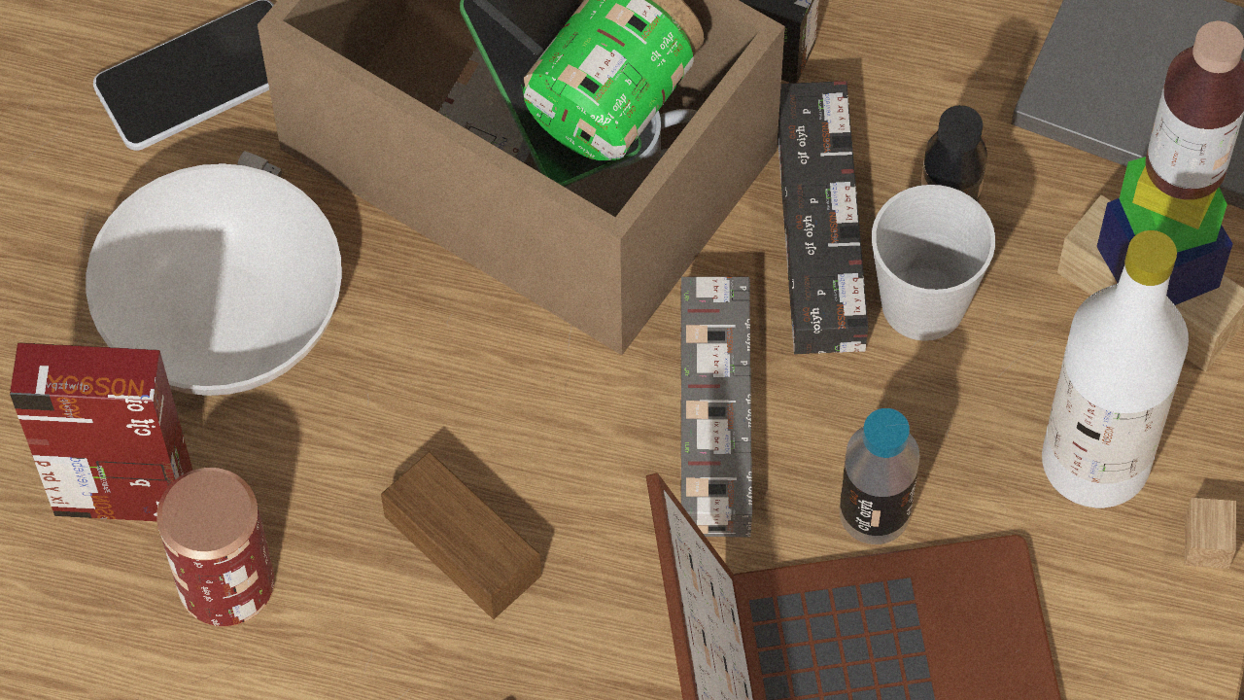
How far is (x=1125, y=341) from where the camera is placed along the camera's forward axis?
2.23 meters

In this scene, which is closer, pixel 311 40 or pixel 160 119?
pixel 311 40

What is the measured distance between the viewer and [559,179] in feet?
7.94

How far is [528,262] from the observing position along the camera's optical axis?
2.44 meters

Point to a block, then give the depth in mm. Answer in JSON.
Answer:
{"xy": [462, 535], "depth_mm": 2363}

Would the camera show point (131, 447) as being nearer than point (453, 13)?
Yes

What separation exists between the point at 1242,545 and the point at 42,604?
32.34 inches

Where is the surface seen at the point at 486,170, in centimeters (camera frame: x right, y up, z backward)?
(-9.1, 12.1, -235.9)

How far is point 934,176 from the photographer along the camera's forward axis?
7.990ft

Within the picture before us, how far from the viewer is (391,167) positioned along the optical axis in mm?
2452

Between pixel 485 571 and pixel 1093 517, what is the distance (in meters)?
0.42

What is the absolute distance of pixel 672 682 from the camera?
235.9cm

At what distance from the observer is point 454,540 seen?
7.749 feet

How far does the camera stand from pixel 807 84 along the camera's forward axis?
2525 millimetres

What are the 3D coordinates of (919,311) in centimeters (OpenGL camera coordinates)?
(20.6, 2.7, -241.9)

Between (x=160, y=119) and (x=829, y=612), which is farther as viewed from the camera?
(x=160, y=119)

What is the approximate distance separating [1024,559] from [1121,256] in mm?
219

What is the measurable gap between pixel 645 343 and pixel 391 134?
0.24 m
